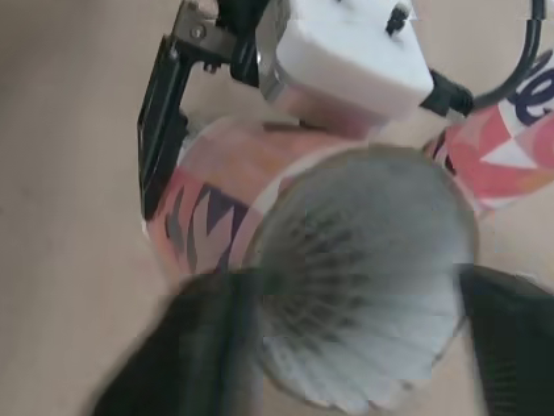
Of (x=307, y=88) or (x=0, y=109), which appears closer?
(x=307, y=88)

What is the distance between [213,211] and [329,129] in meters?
0.045

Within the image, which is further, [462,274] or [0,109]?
[0,109]

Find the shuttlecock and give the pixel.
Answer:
(357,271)

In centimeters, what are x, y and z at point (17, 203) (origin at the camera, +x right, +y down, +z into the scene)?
(-11.0, -0.2, 22.5)

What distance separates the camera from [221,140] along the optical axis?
18.1 cm

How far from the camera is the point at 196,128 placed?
206mm

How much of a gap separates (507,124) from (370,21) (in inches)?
7.46

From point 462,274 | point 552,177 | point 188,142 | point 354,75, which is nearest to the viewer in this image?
point 462,274

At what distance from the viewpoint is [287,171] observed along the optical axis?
127 mm

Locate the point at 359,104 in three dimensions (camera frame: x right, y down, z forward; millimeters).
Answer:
(24, -30, 148)

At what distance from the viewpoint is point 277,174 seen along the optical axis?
5.11 inches

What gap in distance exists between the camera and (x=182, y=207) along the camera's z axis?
0.179 meters

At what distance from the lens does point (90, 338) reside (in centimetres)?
21.2

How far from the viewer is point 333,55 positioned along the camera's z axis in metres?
0.136

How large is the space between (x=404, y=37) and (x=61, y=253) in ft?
0.536

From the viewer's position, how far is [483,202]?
0.342 metres

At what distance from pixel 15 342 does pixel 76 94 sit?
0.127 m
